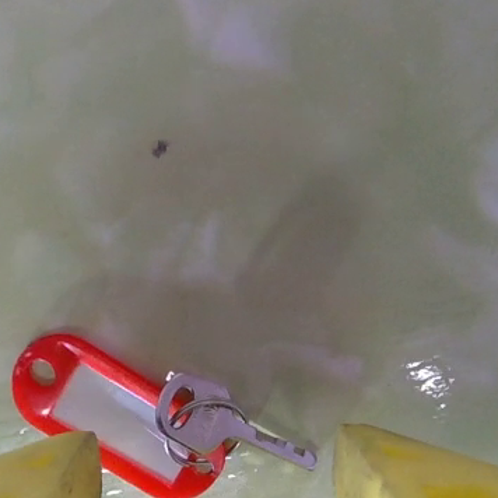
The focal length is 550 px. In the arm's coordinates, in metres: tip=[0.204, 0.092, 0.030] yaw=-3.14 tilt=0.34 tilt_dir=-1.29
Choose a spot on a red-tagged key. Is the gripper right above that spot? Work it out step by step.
Red-tagged key: pixel (119, 402)
Where the gripper would land: (226, 403)
Error right in the picture ≈ -0.023 m
Error up in the picture ≈ 0.000 m
Picture right, in the arm's axes = (cos(yaw), sin(yaw)) = (cos(-3.14), sin(-3.14)) = (-1.000, -0.002)
Picture up, in the arm's axes = (-sin(yaw), cos(yaw)) = (0.002, -1.000)
Move = error right * picture right + error up * picture up = -0.023 * (-1.000, -0.002) + 0.000 * (0.002, -1.000) = (0.023, 0.000) m
New position = tip + move = (0.204, 0.092) + (0.023, 0.000) = (0.227, 0.092) m
Distance to move = sqrt(0.023^2 + 0.000^2) = 0.023 m
Lined up (within 0.02 m)? 0.023 >= 0.02, so no
